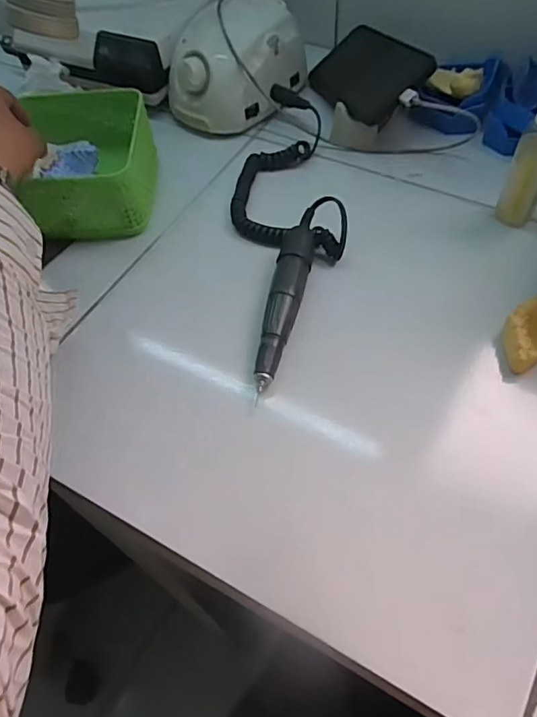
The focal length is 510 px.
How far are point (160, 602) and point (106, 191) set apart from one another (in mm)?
833

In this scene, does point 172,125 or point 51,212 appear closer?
point 51,212

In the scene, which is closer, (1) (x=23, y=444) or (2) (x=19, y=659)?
(2) (x=19, y=659)

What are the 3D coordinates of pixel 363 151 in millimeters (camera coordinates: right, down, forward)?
(97, -207, 539)

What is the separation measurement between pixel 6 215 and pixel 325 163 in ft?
1.048

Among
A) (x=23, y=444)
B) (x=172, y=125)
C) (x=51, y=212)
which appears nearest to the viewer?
(x=23, y=444)

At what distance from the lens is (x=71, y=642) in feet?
3.024

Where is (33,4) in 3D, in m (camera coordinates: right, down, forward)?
(-0.205, -0.305, 0.482)

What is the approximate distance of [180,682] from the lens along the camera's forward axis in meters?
0.980

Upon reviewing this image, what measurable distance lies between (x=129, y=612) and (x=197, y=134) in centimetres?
86.2

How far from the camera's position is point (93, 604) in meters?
0.939

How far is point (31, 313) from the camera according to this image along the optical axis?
31.2cm

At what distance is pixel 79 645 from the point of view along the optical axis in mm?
929

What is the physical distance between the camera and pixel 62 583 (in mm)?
908

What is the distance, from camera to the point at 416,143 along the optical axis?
0.542 m

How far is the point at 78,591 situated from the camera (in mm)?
926

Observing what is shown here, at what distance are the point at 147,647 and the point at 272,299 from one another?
2.891 ft

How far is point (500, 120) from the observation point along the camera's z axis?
50.9cm

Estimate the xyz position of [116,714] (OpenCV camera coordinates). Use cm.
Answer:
(-29.8, 69.7, 93.5)

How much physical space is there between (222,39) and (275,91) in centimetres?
6.8

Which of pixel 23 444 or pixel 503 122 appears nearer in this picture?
pixel 23 444

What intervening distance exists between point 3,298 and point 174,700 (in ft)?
3.259

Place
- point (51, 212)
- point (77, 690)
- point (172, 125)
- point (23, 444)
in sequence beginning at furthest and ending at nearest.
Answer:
point (77, 690)
point (172, 125)
point (51, 212)
point (23, 444)
